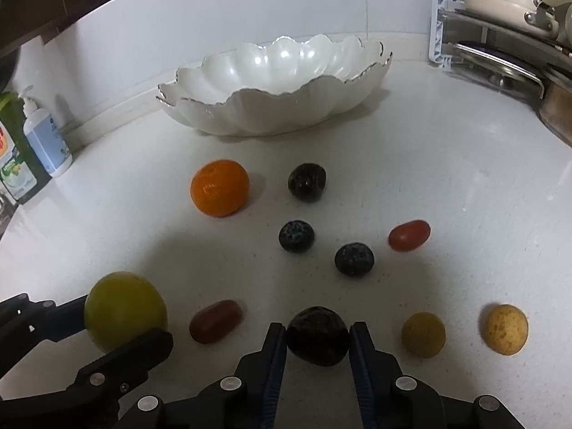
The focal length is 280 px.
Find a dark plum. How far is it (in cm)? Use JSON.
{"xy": [318, 336], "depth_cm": 11.2}
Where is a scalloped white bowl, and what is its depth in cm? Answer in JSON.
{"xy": [276, 82], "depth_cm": 36.1}
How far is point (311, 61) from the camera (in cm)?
35.4
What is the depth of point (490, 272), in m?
0.16
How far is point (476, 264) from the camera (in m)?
0.16
